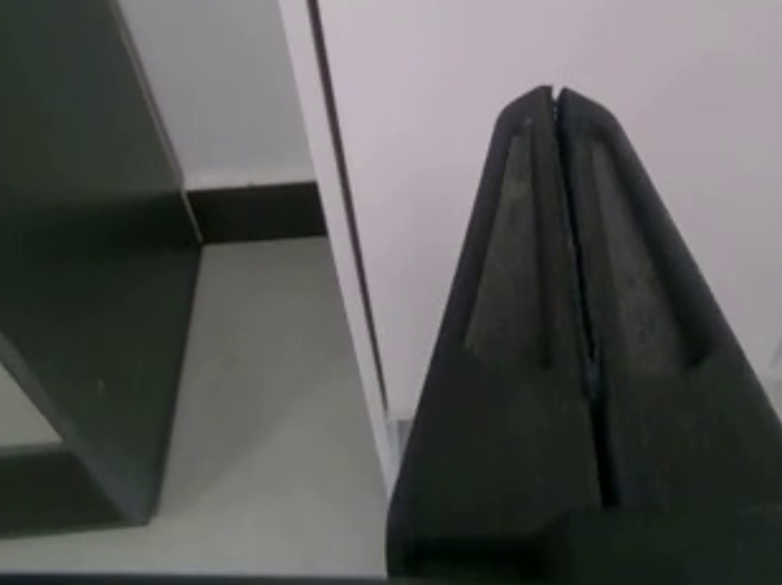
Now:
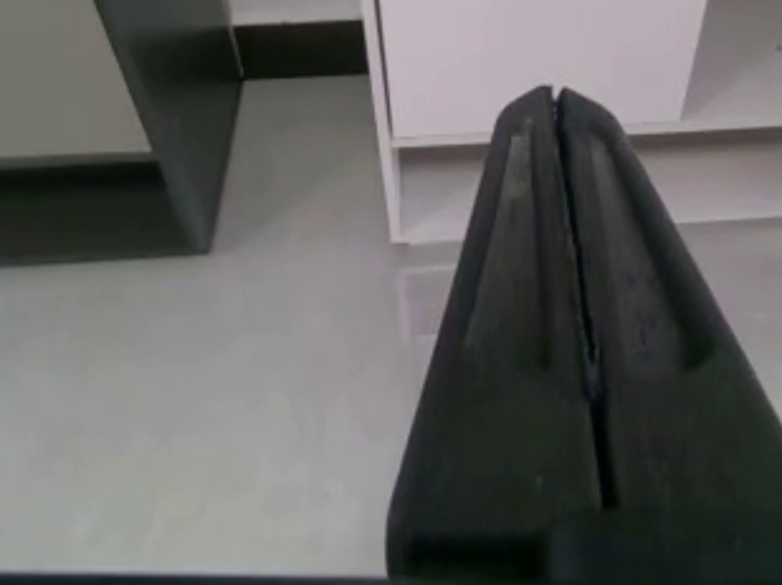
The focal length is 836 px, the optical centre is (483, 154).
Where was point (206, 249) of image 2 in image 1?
[146, 518]
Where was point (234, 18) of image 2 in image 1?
[186, 182]
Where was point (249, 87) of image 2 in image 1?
[210, 254]
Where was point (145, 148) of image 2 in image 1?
[46, 436]
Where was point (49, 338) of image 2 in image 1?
out of view
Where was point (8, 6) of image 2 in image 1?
out of view
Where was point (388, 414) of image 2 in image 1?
out of view
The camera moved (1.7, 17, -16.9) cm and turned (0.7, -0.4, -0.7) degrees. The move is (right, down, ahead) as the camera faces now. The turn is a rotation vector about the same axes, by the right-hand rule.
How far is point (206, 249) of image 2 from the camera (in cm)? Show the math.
In image 1: (146, 518)
Lens distortion: small
With the camera's turn undone = (146, 518) rotated by (-0.7, 0.4, 0.7) degrees = (146, 525)
Shift in y = 525 − 249 = 276 px
Pixels from centre = 525 − 154 = 371 px
Depth = (focal length × move down − pixels from centre × move ahead) / shift = (836 × 17 − 371 × (-16.9)) / 276 = (14212 − (-6269.9)) / 276 = 20481.9 / 276 = 74.2 cm
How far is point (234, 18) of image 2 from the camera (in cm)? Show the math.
In image 1: (186, 182)
Lens distortion: small
With the camera's turn undone = (186, 182) rotated by (-0.7, 0.4, 0.7) degrees = (192, 189)
Shift in y = 189 − 18 = 171 px
Pixels from centre = 189 − 154 = 35 px
Depth = (focal length × move down − pixels from centre × move ahead) / shift = (836 × 17 − 35 × (-16.9)) / 171 = (14212 − (-591.5)) / 171 = 14803.5 / 171 = 86.6 cm
